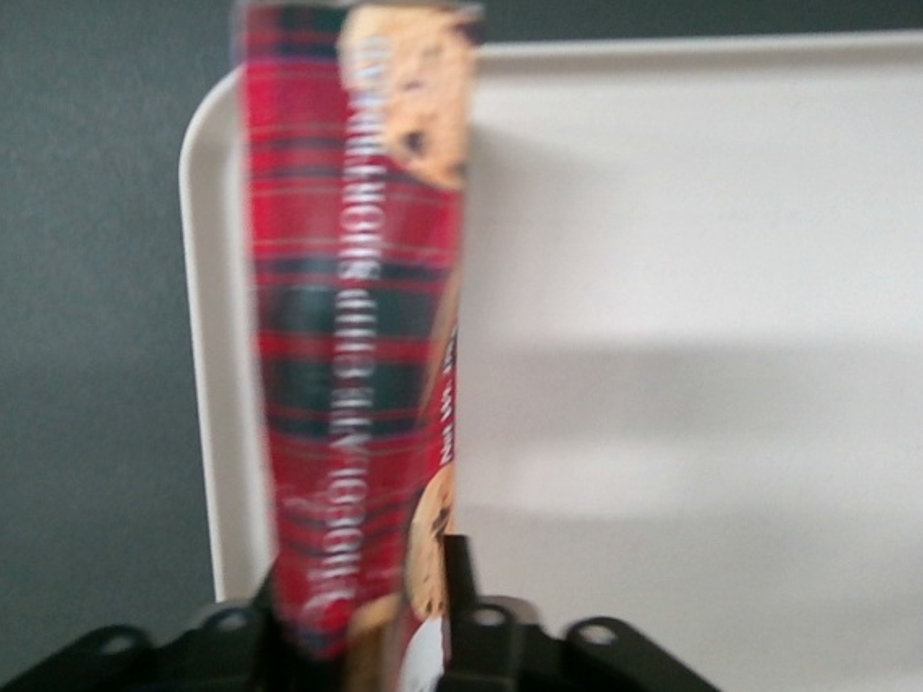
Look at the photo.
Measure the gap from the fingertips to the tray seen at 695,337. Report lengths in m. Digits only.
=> 0.120
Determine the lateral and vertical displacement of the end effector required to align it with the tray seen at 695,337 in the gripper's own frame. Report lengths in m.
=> right by 0.099 and up by 0.053
